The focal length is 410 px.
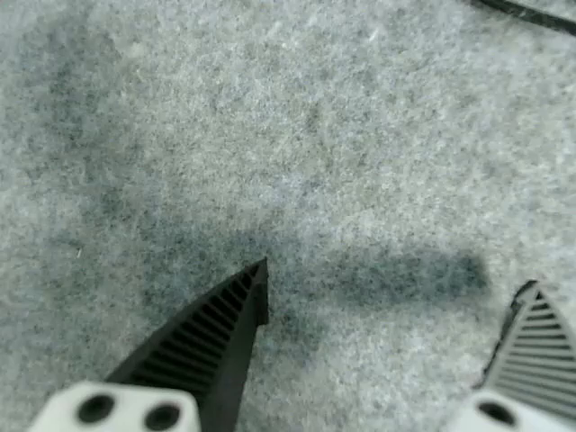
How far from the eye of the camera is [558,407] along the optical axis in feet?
0.232

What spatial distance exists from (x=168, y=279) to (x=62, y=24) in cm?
9.9

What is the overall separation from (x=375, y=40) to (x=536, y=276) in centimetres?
8.6

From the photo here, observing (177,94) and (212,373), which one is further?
(177,94)

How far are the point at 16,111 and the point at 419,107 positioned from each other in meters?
0.141

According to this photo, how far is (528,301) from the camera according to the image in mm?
99

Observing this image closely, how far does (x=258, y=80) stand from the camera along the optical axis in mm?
134

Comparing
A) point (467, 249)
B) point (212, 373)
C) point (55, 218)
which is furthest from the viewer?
point (55, 218)

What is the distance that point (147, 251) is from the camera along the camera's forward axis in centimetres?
13.7

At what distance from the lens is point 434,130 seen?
125mm

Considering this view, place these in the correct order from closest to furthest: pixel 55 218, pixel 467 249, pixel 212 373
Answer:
pixel 212 373 → pixel 467 249 → pixel 55 218

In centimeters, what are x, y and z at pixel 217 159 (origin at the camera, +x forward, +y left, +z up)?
(13.5, 2.3, 1.9)

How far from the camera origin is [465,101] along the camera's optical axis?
124 mm

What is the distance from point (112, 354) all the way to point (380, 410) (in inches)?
3.52

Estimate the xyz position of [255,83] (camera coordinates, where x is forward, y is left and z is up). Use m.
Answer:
(0.134, 0.011, 0.044)

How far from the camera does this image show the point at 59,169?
0.144 metres

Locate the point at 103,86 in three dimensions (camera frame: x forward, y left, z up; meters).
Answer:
(0.142, 0.064, 0.045)

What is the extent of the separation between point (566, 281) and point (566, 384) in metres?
0.055

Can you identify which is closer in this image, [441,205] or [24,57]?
[441,205]

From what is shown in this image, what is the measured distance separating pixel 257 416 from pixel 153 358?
0.208 ft

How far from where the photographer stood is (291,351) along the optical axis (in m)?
0.130

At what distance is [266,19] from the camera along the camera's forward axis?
5.27 inches
